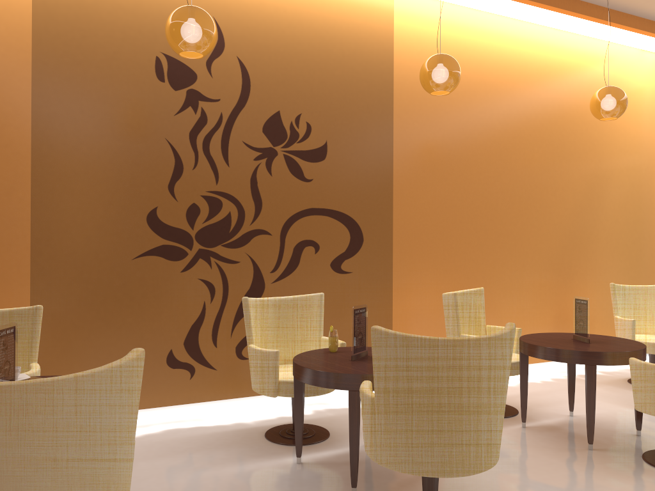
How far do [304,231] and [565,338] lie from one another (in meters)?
2.32

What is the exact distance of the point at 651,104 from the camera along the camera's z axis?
23.6 feet

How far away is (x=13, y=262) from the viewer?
4.06 meters

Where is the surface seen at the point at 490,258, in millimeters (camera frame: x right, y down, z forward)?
(1733, 139, 6016)

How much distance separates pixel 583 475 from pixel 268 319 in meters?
2.37

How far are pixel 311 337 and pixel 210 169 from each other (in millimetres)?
1614

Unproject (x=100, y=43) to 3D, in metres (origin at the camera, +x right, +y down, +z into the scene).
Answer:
(-1.73, -1.53, 4.31)

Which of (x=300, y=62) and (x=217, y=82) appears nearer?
(x=217, y=82)

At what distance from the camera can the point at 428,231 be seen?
5.66 m

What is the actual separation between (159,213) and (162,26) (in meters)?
1.49

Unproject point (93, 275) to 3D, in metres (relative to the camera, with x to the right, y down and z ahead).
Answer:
(-1.77, 0.23, 4.29)

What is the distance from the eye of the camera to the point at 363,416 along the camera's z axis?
2.83m

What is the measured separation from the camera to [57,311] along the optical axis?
165 inches

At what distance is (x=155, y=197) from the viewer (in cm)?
449

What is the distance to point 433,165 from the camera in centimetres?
569

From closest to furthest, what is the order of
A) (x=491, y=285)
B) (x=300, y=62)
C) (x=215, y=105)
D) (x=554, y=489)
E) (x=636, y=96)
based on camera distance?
(x=554, y=489) → (x=215, y=105) → (x=300, y=62) → (x=491, y=285) → (x=636, y=96)

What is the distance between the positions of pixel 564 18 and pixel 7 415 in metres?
6.44

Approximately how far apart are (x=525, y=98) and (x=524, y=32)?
2.35 feet

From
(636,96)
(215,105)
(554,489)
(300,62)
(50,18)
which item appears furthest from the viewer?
(636,96)

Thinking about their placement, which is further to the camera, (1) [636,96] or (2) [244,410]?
(1) [636,96]

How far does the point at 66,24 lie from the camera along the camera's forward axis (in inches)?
166

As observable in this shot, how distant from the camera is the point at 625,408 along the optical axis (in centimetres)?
488

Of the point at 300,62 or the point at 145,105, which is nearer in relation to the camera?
the point at 145,105
